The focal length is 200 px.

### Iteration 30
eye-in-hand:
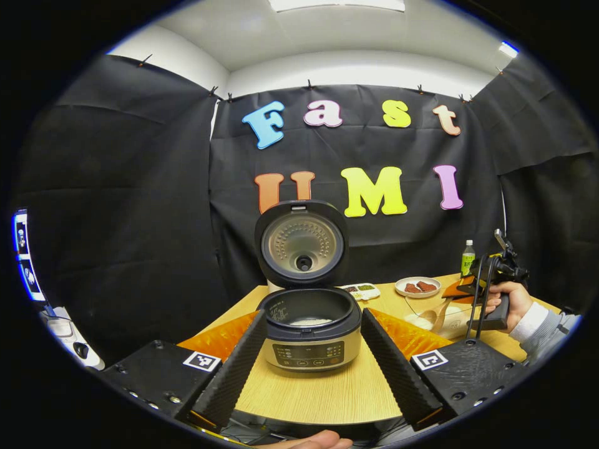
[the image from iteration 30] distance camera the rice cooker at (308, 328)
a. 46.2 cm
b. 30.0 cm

b.

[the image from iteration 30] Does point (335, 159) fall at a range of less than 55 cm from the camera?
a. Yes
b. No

b.


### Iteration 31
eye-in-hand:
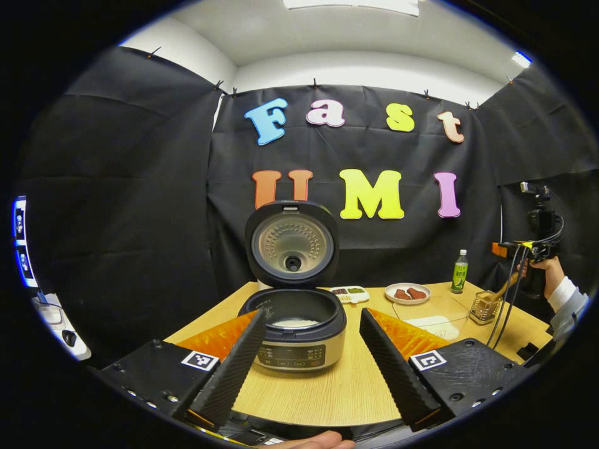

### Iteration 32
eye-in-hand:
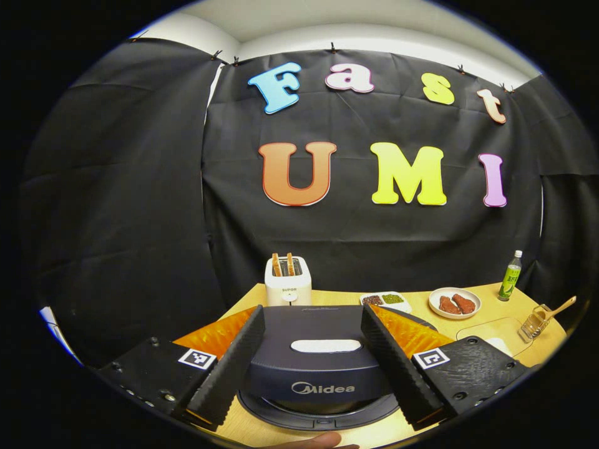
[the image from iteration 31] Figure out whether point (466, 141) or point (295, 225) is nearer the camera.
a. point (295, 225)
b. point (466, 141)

a.

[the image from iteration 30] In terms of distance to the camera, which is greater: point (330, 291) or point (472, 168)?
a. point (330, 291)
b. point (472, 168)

b.

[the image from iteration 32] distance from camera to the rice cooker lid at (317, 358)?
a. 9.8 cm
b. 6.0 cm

a.

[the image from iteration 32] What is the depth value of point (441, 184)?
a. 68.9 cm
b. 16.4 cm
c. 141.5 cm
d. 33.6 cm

a.

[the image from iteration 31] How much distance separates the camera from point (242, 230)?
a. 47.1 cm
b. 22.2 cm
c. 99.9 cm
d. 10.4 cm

c.

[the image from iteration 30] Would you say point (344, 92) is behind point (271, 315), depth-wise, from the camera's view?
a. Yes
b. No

a.

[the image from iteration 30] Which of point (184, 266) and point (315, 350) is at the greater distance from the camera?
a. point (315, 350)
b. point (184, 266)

b.

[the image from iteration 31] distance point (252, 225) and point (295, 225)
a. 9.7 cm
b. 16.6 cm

a.

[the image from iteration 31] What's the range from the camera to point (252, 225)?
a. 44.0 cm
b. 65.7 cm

a.

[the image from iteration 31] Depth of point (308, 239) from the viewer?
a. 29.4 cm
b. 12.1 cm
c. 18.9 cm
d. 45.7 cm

d.

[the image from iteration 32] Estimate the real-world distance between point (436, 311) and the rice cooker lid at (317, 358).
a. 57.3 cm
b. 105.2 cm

a.

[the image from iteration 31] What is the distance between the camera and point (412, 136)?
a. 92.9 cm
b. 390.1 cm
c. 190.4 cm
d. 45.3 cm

a.

